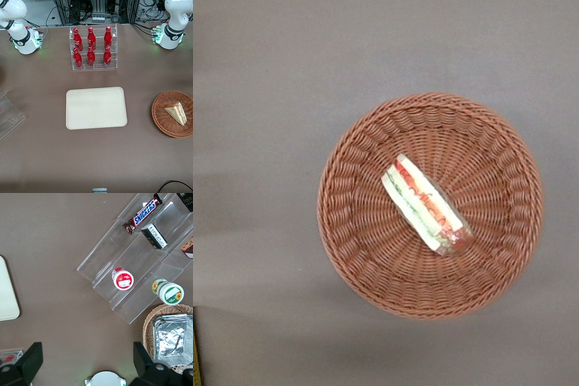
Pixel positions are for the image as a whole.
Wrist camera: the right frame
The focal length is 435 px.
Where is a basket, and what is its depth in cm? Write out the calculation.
Pixel: (357, 249)
Endpoints: (430, 93), (430, 318)
Size in the image = 318 - 93 = 225 px
Actual size ~ 29.2 cm
Distance from the camera = focal length * actual size / size in the image = 435 * 29.2 / 225 = 56.5 cm
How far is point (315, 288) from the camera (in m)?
0.645
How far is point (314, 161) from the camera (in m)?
0.612
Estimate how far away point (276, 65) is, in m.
0.591
